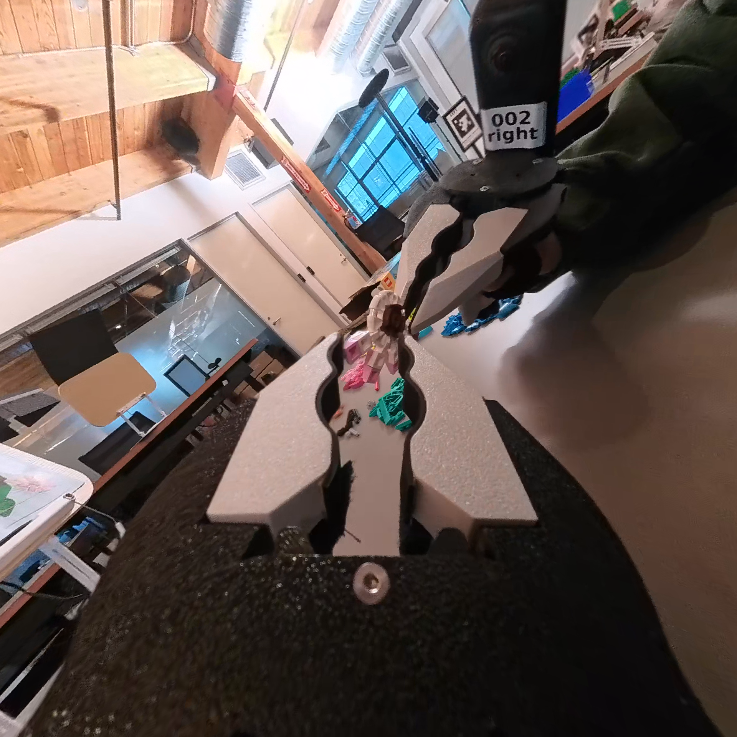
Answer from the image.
Operator: Where along the depth axis is pixel 3,370, counting from the camera? (in m) Format: JSON
Robot: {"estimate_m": 2.939}
Operator: How far is pixel 100,396 from me, looking through this camera? (in m) Format: JSON
Robot: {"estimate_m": 1.360}
Operator: Is pixel 165,355 nearer the camera than the grey table at 606,418 is? Format: JSON
Robot: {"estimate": false}
Operator: Pixel 3,370 and the grey table at 606,418: distance? (in m) Format: JSON
Robot: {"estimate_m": 4.544}
Operator: what is distance of the small lego flower at 382,317 to the camera
(in m) Format: JSON
Robot: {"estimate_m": 0.144}
